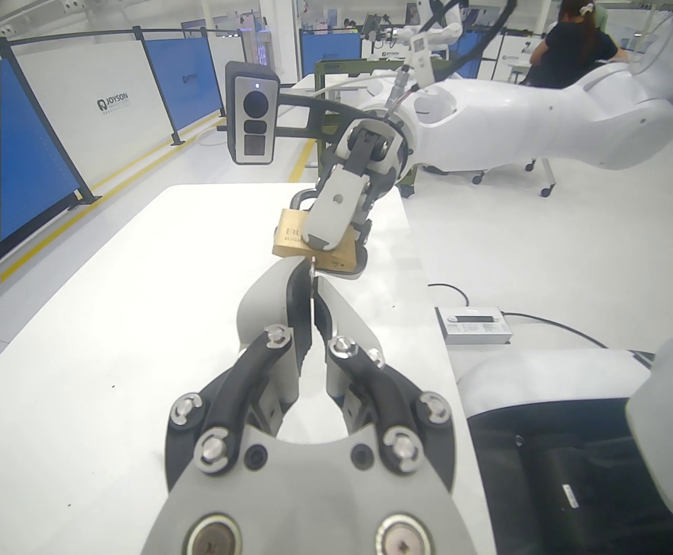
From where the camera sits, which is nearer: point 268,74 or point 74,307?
point 268,74

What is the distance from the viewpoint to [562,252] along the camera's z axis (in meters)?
1.34

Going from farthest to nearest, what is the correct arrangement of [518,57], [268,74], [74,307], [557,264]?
[518,57], [557,264], [74,307], [268,74]

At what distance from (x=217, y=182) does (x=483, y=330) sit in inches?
86.40

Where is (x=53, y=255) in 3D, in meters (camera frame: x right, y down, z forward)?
(-1.681, -0.156, 1.484)

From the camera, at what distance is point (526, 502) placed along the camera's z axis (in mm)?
432

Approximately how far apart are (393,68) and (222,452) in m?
1.71

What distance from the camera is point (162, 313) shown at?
1.147ft

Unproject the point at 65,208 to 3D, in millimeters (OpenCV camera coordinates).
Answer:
(-1955, -556, 1818)

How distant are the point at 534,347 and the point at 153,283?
1.25m

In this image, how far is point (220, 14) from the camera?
12.118 feet

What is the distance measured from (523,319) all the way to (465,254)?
0.46 m

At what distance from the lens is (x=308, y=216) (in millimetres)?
130

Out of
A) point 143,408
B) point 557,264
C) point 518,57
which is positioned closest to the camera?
point 143,408

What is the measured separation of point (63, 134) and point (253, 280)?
248.5cm

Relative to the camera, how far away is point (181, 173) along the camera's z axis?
230.9cm

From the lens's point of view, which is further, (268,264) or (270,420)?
(268,264)

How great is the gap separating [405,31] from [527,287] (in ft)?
5.82

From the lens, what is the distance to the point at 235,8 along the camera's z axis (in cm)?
369.0

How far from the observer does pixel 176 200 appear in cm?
58.9

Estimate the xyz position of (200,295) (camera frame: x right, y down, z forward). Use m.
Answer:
(-0.175, 0.023, 0.371)

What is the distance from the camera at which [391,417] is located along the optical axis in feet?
0.22

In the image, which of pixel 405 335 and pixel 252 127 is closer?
pixel 252 127
